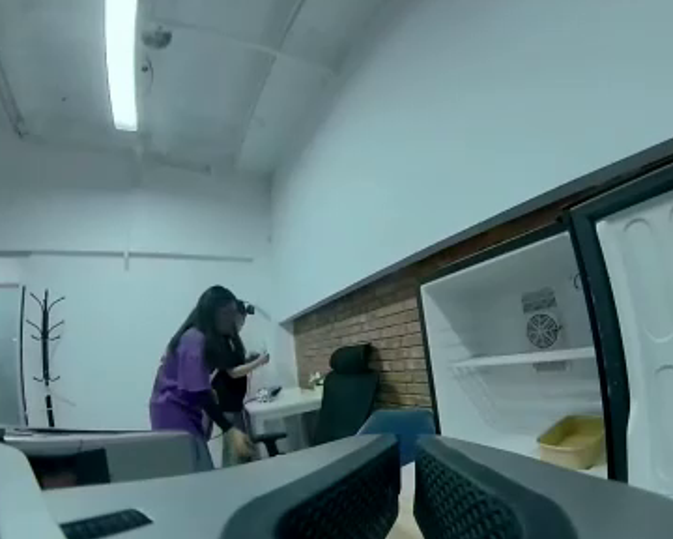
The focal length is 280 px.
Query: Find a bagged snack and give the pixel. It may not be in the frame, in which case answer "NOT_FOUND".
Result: NOT_FOUND
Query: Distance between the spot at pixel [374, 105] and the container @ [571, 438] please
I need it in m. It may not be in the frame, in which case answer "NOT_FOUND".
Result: 1.75 m.
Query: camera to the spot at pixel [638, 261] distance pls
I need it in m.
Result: 0.22 m.
